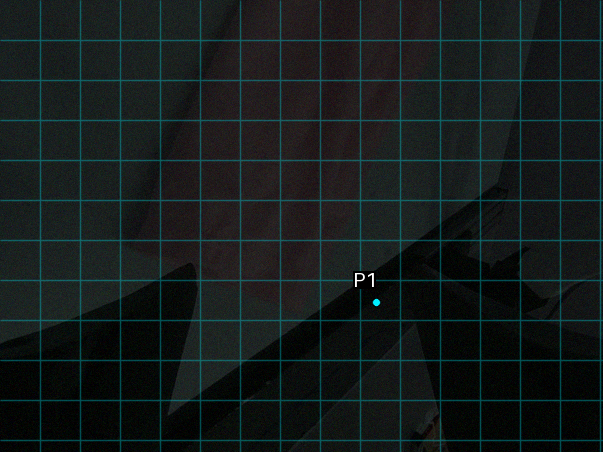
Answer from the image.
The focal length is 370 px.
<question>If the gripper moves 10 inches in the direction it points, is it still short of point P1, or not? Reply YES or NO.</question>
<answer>NO</answer>
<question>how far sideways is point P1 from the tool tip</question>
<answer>right: 3.6 inches</answer>
